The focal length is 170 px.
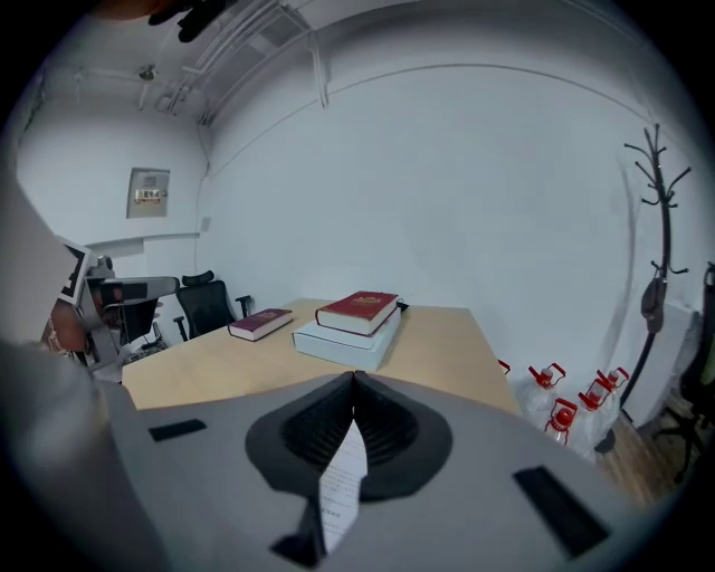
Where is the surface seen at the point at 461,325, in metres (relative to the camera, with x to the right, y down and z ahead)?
(0.385, 0.134, 0.550)

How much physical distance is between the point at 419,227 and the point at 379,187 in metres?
0.282

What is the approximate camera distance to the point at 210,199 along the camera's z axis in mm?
1423

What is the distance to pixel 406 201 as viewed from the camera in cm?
72.2

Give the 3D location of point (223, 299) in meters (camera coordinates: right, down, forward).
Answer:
(-1.353, 0.114, 1.472)

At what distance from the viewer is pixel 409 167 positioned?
2.215 ft

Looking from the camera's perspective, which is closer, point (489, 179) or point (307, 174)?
point (489, 179)

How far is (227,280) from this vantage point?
4.898 ft

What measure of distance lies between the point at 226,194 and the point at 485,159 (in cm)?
201.2

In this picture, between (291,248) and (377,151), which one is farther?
(291,248)

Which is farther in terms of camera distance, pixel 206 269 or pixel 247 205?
pixel 206 269

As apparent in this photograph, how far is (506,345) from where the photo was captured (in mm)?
651

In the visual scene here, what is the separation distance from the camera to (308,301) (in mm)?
1014

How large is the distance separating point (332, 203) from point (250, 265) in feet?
2.908

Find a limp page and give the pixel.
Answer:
(341, 480)

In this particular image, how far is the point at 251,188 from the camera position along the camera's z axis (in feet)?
3.641

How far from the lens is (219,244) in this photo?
4.759 ft

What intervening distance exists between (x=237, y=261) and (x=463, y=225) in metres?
1.704
